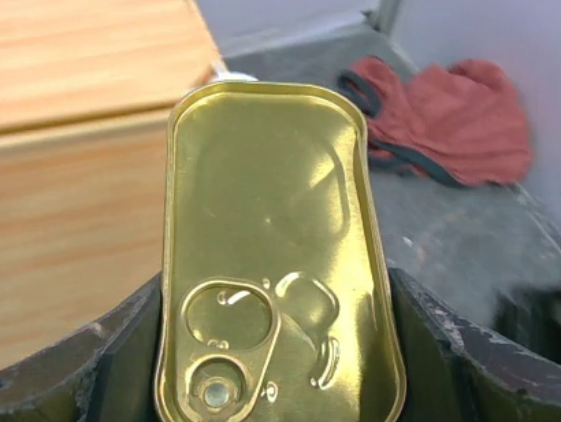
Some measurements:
Depth-wise, of point (28,174) and point (305,215), the nearer is point (305,215).
Taking depth into account, point (127,108) and point (305,215) are 211 millimeters apart.
Relative to the camera, point (519,155) is deeper than point (304,169) by 587 millimeters.
